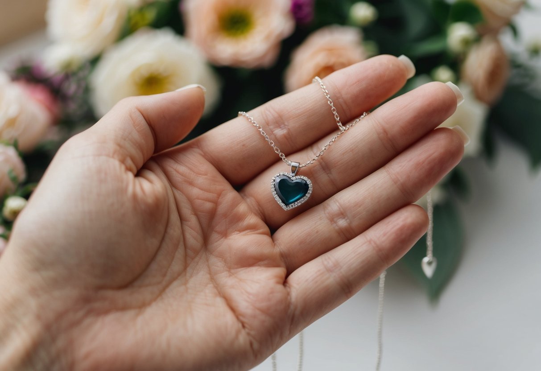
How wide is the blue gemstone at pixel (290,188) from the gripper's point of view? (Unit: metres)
0.011 m
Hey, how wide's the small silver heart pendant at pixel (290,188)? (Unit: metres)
0.013 m
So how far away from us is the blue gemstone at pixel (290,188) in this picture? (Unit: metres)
0.239 m
